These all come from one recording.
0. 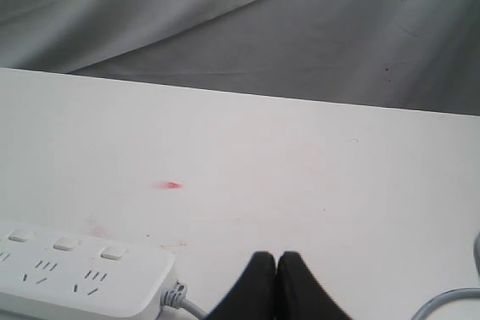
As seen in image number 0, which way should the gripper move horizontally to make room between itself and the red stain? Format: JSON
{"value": "right"}
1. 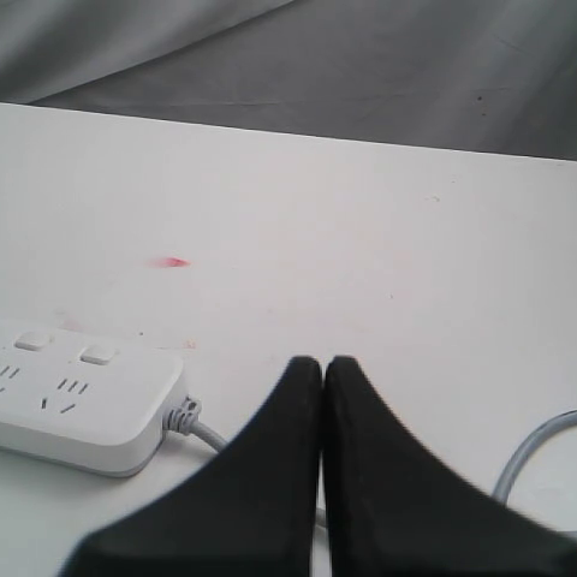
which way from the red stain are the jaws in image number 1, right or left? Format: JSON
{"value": "right"}
